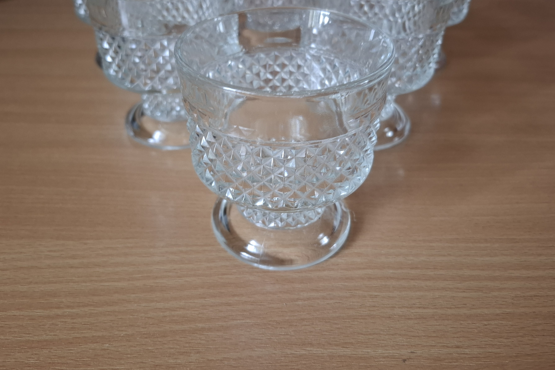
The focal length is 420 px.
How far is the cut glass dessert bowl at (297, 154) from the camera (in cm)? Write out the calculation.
Opposite edges: (283, 7), (283, 269)
Actual size ≈ 11.6 cm
Apparent size = 269 - 7 = 262 px
Distance = focal length * actual size / apparent size = 420 * 11.6 / 262 = 18.6 cm
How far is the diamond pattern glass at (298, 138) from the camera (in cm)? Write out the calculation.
Opposite edges: (283, 7), (283, 269)
Actual size ≈ 11.6 cm
Apparent size = 269 - 7 = 262 px
Distance = focal length * actual size / apparent size = 420 * 11.6 / 262 = 18.6 cm
